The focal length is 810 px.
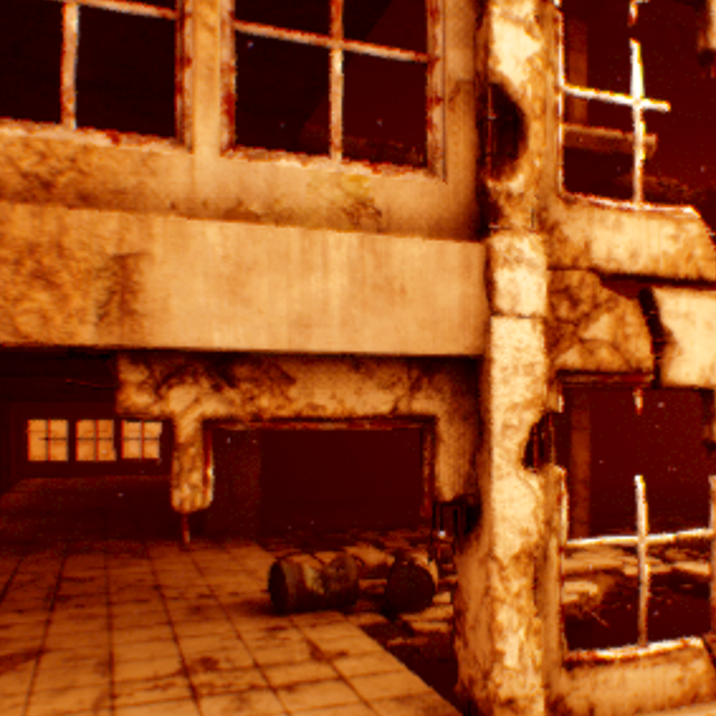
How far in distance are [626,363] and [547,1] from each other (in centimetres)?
243

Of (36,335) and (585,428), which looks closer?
(36,335)

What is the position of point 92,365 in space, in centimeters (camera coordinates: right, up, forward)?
(-323, -12, 1038)

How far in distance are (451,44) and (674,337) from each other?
242 cm

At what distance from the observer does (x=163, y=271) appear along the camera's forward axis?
4.31m

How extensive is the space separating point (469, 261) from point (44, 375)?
996 centimetres

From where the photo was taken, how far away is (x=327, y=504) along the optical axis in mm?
18351

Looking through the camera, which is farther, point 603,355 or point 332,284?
point 603,355

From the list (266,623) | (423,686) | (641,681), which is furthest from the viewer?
(266,623)

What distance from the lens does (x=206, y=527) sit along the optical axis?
1408cm

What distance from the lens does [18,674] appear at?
658 centimetres

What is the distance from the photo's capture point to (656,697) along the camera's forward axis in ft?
16.9

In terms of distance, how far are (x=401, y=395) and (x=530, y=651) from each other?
171 centimetres

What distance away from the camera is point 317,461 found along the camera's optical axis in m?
19.7

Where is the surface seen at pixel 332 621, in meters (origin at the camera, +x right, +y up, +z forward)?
(-0.22, -2.62, 7.98)

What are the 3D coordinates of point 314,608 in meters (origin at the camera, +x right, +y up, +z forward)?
(-0.42, -2.63, 8.43)

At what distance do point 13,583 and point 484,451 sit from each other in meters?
7.62

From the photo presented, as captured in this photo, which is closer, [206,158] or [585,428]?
[206,158]

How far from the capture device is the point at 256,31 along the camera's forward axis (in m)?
4.75

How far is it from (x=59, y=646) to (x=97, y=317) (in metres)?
4.38

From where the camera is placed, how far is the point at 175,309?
4314 mm

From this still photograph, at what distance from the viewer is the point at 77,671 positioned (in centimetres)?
660

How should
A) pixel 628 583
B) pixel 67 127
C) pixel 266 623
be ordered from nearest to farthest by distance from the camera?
1. pixel 67 127
2. pixel 266 623
3. pixel 628 583
